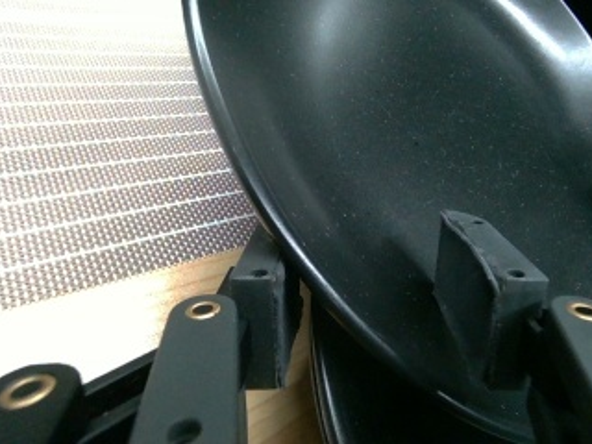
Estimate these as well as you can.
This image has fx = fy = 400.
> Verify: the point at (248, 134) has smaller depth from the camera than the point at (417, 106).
yep
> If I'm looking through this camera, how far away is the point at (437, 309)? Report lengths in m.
0.096
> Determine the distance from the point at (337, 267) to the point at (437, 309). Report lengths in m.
0.028
